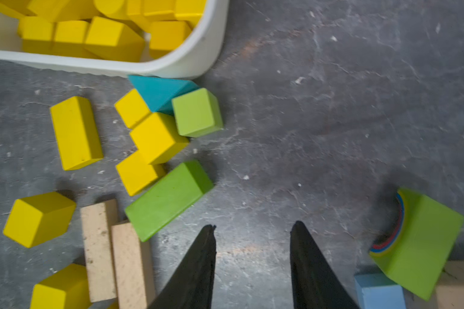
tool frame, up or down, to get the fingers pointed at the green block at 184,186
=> down
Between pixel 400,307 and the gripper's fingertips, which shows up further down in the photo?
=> Pixel 400,307.
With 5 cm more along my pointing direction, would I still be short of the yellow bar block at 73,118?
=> Yes.
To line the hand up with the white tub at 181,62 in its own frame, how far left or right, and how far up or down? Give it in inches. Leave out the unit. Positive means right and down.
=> -1.9, -2.4
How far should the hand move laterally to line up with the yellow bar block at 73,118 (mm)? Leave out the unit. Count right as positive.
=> -169
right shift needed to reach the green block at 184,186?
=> No.
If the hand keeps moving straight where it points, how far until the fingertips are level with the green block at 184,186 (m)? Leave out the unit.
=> 0.059
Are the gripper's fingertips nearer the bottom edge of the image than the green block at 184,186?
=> Yes.
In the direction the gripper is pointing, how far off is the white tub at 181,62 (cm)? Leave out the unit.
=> 8.3
